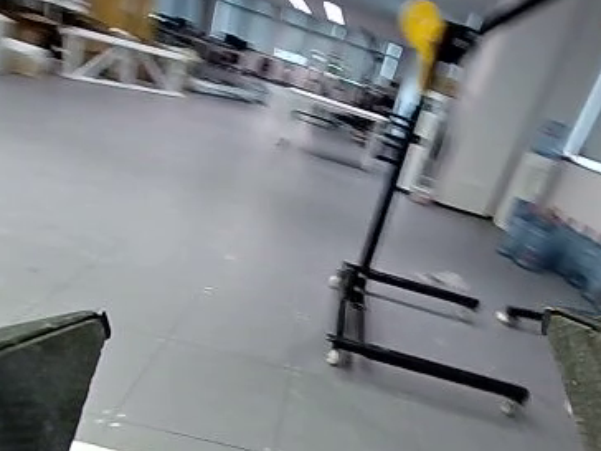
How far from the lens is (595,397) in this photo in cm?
7.8

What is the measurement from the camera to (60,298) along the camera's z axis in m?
2.072

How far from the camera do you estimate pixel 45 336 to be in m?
0.082

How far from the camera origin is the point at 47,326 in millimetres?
84
